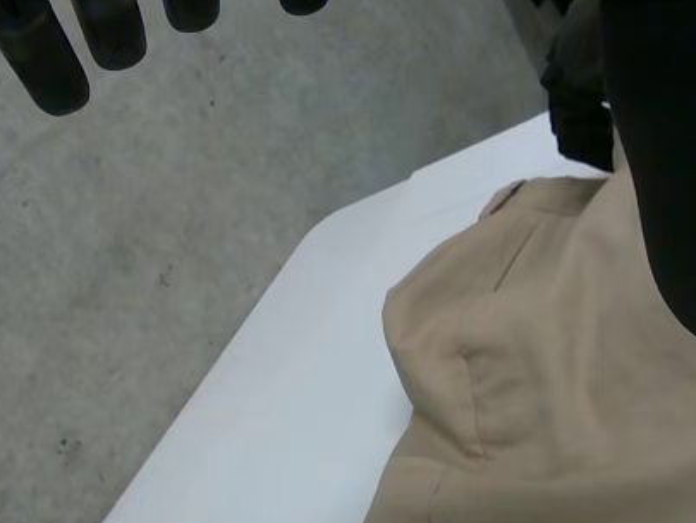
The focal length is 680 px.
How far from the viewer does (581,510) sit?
0.888 ft

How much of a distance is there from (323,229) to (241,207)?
0.109 m

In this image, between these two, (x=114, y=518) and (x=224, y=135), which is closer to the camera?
(x=114, y=518)

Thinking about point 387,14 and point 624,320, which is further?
point 387,14

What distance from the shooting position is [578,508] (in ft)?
0.889

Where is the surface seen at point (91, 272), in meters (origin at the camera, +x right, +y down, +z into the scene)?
(-0.263, 0.012, 0.680)

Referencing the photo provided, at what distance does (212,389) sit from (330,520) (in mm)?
318

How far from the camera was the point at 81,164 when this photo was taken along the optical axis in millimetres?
700

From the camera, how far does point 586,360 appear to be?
12.61 inches

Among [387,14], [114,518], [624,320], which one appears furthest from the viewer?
[387,14]

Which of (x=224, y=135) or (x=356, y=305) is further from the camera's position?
(x=224, y=135)

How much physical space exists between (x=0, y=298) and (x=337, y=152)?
53.7 cm

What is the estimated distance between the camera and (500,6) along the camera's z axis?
1.532 metres

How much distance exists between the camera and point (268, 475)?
0.493 metres

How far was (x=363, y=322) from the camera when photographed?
0.584 m

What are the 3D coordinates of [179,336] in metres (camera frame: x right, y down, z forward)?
(-0.186, 0.082, 0.735)

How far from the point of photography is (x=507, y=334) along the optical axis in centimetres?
34.6

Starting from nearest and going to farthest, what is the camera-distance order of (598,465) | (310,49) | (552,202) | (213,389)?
(598,465)
(552,202)
(213,389)
(310,49)

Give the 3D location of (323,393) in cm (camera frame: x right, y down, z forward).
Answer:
(-2.0, 10.4, 53.3)

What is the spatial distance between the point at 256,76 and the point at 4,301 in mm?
468

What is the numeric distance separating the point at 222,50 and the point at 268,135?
0.411 ft

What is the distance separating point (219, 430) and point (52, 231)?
26.1cm

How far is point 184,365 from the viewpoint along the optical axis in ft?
2.397
